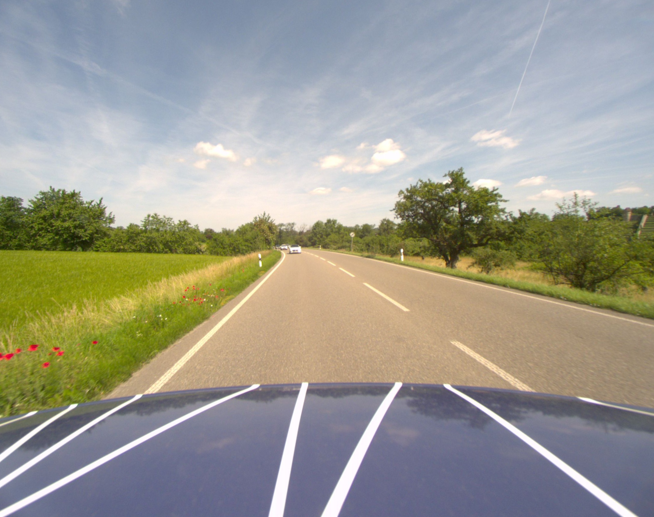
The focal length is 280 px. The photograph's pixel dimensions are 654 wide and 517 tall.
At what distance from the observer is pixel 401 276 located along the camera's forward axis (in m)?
12.9

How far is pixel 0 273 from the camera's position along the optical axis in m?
14.9

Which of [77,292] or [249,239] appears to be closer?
[77,292]

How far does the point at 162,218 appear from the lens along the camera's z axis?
42055mm

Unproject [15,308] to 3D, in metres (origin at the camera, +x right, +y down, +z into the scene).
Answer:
(-10.57, 1.71, 8.67)

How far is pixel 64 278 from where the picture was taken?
14.3m

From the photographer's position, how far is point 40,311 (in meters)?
8.51

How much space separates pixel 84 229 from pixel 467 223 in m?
46.9

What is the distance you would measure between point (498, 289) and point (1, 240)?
53.1 m

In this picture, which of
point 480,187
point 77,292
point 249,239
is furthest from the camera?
point 249,239

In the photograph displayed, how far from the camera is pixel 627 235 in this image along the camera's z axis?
12.9m

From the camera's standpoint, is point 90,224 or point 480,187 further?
point 90,224

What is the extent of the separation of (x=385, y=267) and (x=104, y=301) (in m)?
14.1

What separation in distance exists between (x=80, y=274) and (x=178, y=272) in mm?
5618

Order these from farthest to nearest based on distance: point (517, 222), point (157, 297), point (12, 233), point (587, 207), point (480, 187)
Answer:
point (12, 233) > point (480, 187) > point (517, 222) > point (587, 207) > point (157, 297)

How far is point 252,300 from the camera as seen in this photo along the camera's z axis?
8.25m

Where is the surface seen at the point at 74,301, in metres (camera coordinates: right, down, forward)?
(-9.80, 1.67, 10.07)

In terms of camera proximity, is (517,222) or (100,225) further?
(100,225)

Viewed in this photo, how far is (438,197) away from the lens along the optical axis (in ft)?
72.5

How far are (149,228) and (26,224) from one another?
14.5 m

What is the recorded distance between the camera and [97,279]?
14.7m

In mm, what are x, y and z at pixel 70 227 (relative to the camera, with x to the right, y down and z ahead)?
(-35453, -4217, 35283)

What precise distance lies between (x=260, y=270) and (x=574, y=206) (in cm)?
1587
